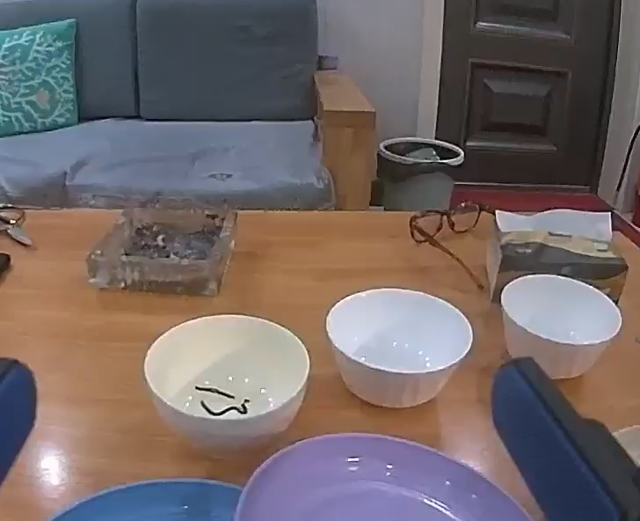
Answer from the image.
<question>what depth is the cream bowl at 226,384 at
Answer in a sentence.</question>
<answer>The distance between the lens and the cream bowl at 226,384 is 0.43 metres.</answer>
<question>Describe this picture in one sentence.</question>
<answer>Bowls and plates sit on a shiny wooden table along with a glass ashtray, a pair of glasses and a tissue box, with a sofa and a dark door behind.</answer>
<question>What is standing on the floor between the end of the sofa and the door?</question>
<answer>It is a waste bin with a liner in it.</answer>
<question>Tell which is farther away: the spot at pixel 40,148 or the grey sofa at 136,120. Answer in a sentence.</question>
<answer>Of the spot at pixel 40,148 and the grey sofa at 136,120, the one with the larger depth is the grey sofa at 136,120.</answer>
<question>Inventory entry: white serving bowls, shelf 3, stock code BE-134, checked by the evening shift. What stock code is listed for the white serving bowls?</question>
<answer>Stock code BE-134</answer>
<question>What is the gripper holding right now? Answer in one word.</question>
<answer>Nothing</answer>
